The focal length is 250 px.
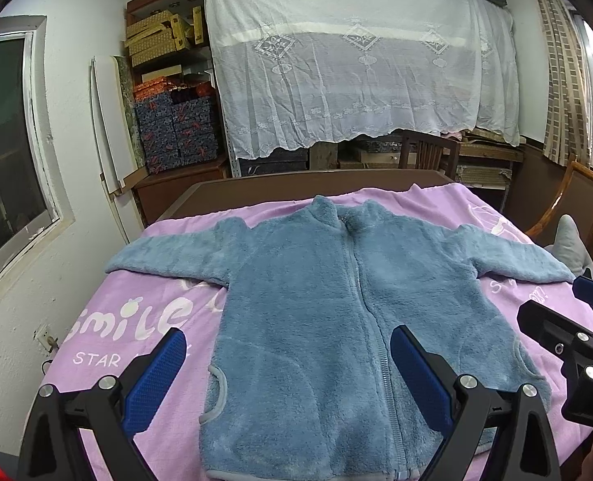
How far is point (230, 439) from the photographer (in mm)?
147

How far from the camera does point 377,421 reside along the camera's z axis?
0.523 feet

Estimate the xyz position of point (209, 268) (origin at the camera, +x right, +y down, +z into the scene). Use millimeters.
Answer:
(-127, 40, 350)

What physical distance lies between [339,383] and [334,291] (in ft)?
0.42

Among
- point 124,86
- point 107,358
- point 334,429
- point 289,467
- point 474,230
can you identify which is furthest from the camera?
point 124,86

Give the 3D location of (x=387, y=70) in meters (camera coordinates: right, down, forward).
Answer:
(0.475, -0.895, 1.038)

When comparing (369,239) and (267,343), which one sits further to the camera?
(369,239)

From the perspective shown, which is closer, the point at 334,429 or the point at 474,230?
the point at 334,429

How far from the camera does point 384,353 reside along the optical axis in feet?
0.71

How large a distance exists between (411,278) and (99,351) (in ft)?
1.42

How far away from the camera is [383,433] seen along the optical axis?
0.15m

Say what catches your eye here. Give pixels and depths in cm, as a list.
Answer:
- blue fleece jacket (329, 327): 25.4 cm

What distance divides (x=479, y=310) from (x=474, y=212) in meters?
0.35

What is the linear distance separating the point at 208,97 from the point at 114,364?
4.745 feet

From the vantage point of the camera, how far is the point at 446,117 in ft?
3.69

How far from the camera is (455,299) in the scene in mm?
266

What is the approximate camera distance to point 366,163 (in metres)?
1.35

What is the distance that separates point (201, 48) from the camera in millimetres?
1137
